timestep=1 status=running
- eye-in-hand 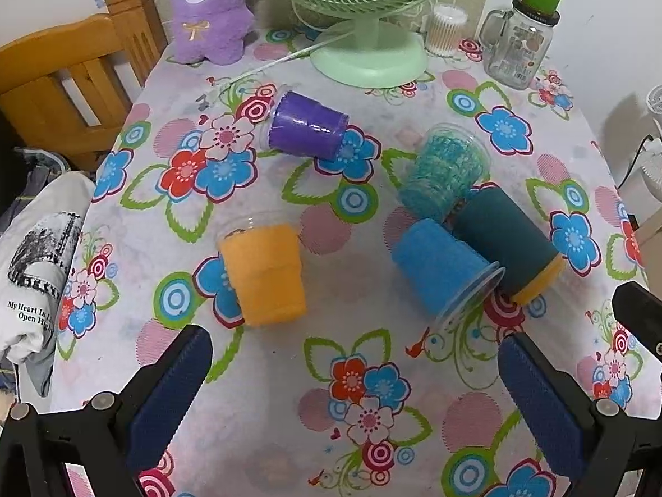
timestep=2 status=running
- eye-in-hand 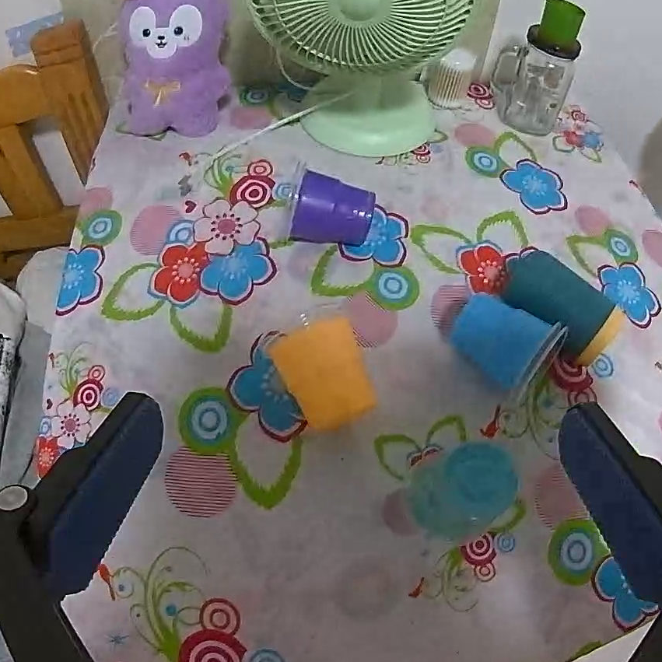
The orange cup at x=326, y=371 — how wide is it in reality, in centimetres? About 6.0 centimetres across.
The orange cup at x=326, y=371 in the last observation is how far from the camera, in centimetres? Depth: 33.0 centimetres.
